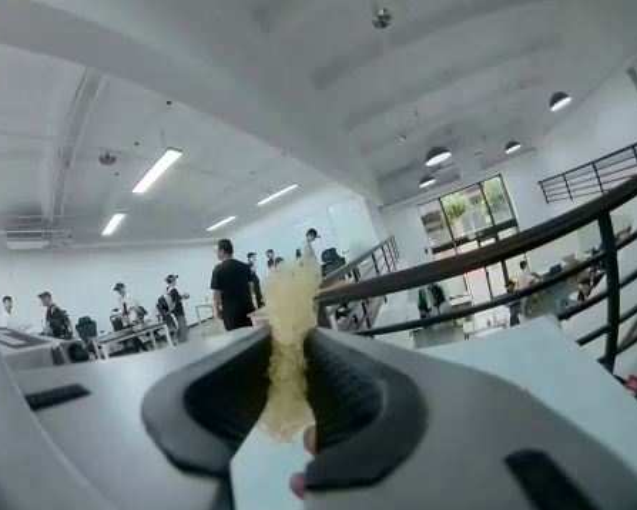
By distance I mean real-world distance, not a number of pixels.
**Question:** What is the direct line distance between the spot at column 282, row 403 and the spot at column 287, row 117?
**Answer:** Straight-line distance, the spot at column 282, row 403 to the spot at column 287, row 117: 189 centimetres.

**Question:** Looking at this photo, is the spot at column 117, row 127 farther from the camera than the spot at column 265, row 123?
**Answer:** Yep.

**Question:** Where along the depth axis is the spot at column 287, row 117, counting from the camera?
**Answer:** The range from the camera to the spot at column 287, row 117 is 154 centimetres.

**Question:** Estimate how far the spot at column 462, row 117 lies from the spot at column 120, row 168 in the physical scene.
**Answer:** From the spot at column 120, row 168 to the spot at column 462, row 117 it is 734 centimetres.

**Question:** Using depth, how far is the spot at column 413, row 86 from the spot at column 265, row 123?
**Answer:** The actual distance between the spot at column 413, row 86 and the spot at column 265, row 123 is close to 337 centimetres.

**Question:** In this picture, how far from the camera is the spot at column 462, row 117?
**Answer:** From where the picture was taken, the spot at column 462, row 117 is about 407 centimetres away.

